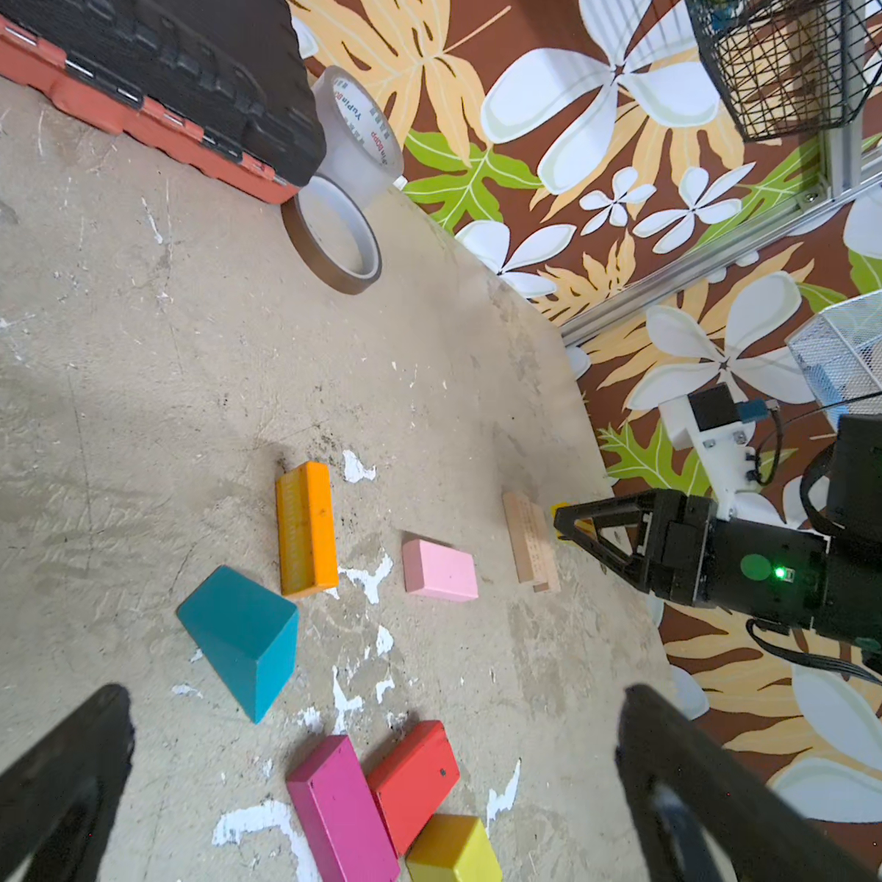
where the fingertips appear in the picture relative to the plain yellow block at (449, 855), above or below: Above.
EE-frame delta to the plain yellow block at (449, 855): 0.036 metres right, 0.182 metres down and 0.063 metres forward.
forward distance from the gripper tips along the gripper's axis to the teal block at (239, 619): 0.090 metres.
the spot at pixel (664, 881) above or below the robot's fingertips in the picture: Below.
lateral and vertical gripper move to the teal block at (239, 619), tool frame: 0.054 metres left and 0.067 metres down.
